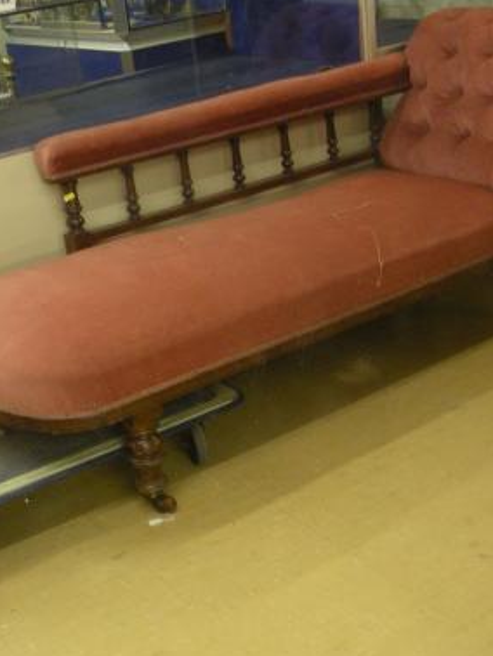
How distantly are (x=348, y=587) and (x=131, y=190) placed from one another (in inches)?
26.6

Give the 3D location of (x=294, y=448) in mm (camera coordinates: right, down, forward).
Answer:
(56, 144, 1164)

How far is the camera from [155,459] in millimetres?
1055

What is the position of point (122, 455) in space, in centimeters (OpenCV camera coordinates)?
(-13, 13, 103)

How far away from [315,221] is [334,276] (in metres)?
0.07

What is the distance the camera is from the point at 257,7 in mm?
910

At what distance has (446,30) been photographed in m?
1.07

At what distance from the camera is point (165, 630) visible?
1178 millimetres

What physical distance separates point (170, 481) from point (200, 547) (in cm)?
12

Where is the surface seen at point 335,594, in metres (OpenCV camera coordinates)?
(0.12, 0.36, 1.31)

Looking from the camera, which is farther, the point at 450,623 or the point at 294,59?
the point at 450,623

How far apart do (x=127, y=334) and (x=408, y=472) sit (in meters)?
0.50

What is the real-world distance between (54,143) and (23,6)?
125mm

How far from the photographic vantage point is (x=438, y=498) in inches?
52.7

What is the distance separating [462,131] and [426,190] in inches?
3.0

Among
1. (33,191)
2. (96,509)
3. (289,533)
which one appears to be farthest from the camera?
(289,533)

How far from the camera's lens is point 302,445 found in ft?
3.83

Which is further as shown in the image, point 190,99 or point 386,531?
point 386,531

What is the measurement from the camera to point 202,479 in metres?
1.11

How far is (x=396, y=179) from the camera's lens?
1.10 meters

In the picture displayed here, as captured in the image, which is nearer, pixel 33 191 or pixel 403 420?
pixel 33 191

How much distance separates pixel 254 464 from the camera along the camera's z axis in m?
1.14

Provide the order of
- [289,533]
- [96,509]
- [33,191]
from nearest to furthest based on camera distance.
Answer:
[33,191] → [96,509] → [289,533]
